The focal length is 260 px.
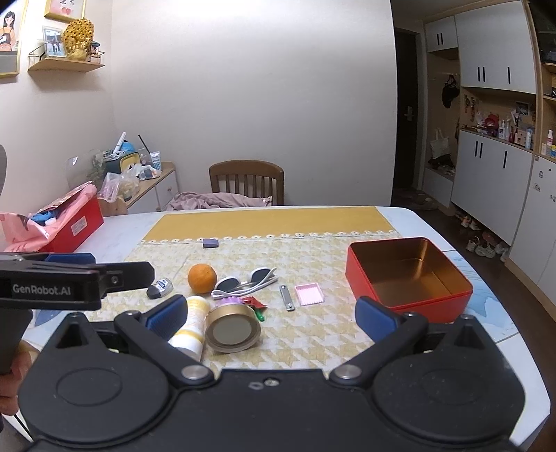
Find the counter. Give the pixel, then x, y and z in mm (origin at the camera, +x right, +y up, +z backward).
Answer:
[479, 306], at (395, -131, -363)

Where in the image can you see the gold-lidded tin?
(231, 328)

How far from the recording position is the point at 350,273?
1.508 ft

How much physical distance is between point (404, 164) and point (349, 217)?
2779mm

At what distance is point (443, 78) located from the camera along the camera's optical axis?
2211mm

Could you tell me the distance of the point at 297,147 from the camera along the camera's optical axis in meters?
1.36

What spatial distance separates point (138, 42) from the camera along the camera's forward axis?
3.331ft

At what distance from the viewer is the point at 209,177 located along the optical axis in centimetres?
140.8

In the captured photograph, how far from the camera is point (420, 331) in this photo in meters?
0.07

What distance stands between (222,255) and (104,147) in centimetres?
107.2

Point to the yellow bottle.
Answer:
(192, 327)

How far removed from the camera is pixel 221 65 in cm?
113.8

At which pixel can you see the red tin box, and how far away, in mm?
(408, 276), 468 mm

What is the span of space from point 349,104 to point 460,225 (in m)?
1.94

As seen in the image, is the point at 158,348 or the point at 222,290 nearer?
the point at 158,348

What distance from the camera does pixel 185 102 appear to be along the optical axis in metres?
1.22

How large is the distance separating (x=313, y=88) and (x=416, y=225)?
953 millimetres

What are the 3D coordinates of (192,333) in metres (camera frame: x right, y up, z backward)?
(-0.108, -0.130, -0.325)

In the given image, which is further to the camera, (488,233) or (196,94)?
(488,233)

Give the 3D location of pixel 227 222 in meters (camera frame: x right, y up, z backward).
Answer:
(-0.127, 0.044, -0.728)

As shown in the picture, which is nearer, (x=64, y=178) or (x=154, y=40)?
(x=64, y=178)
